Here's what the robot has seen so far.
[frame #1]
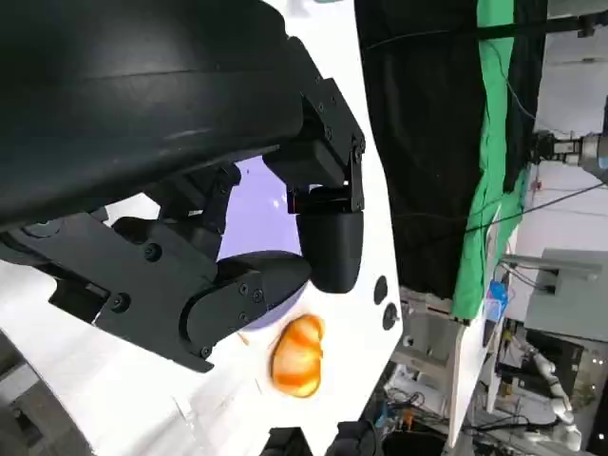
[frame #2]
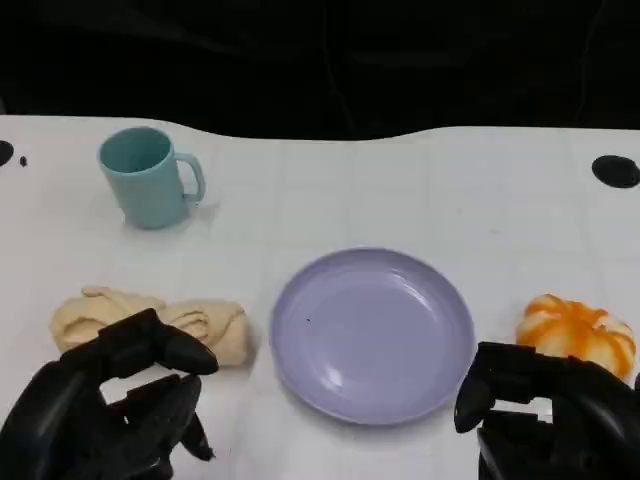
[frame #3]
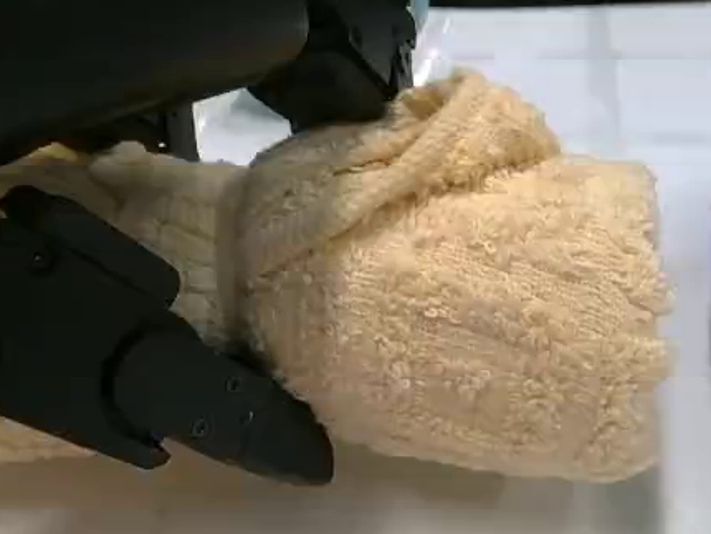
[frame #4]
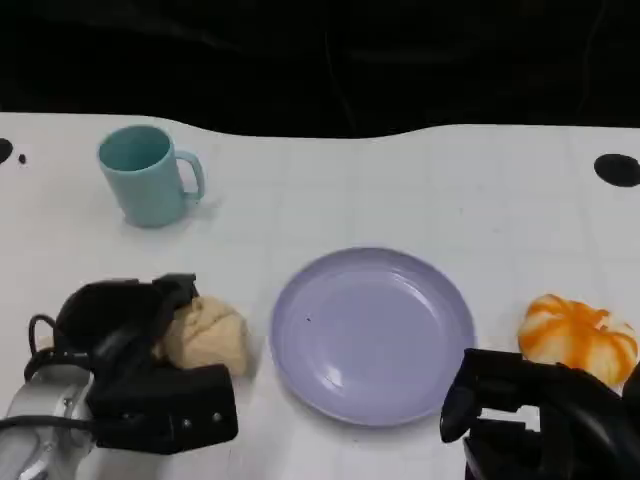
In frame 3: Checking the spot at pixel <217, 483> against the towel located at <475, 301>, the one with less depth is the towel located at <475, 301>.
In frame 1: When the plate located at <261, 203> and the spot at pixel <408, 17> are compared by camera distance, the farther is the spot at pixel <408, 17>.
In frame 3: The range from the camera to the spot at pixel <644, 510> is 13.3cm.
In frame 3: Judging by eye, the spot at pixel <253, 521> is 14.0cm from the camera.
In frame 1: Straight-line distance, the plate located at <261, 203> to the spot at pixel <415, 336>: 277.0cm.
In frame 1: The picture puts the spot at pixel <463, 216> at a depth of 95.8cm.
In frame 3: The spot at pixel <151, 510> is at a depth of 14.5cm.
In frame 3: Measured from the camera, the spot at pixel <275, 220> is 11.3cm away.
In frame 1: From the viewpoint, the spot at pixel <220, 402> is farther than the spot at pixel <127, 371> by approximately 9.3cm.
